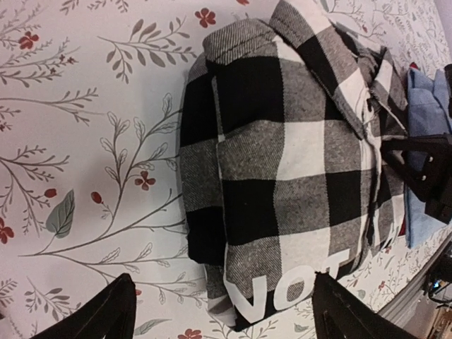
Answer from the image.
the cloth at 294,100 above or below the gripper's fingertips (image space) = above
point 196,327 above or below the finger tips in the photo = below
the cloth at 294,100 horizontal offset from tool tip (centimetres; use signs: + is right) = 4
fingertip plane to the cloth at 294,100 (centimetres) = 7
